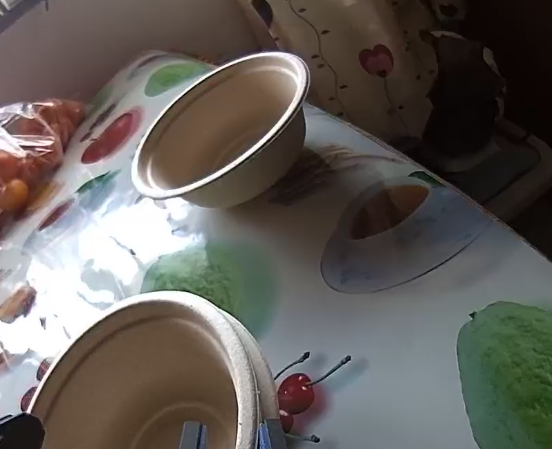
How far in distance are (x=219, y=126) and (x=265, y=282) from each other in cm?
14.1

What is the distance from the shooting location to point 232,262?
9.86 inches

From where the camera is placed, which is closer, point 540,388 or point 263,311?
point 540,388

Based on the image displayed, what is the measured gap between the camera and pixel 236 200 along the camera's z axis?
254 millimetres

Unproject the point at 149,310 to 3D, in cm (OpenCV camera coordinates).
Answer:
(-5.3, 3.5, 17.3)

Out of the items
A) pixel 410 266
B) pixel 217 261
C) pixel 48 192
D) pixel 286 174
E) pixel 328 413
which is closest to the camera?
pixel 328 413

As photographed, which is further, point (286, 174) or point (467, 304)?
point (286, 174)

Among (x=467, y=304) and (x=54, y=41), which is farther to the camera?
(x=54, y=41)

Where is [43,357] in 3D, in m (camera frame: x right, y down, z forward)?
(-0.167, 0.090, 0.264)

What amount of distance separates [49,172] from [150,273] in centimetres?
30.9

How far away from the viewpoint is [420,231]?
0.682 feet

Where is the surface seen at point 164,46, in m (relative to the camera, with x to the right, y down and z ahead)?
(-0.183, -0.327, 0.700)

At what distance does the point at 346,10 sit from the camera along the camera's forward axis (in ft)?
1.530

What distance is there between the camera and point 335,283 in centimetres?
20.9

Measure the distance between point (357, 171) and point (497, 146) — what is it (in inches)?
21.76

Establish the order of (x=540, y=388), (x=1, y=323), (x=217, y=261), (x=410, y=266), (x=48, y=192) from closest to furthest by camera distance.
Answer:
(x=540, y=388)
(x=410, y=266)
(x=217, y=261)
(x=1, y=323)
(x=48, y=192)

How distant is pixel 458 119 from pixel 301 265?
517 mm

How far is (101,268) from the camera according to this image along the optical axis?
0.998ft

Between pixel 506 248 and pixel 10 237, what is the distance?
48.6 centimetres

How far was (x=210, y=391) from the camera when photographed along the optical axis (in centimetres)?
17.0

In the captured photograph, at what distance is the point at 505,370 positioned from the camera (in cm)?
14.7

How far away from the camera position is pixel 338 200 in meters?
0.245

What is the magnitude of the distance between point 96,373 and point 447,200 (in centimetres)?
20.0
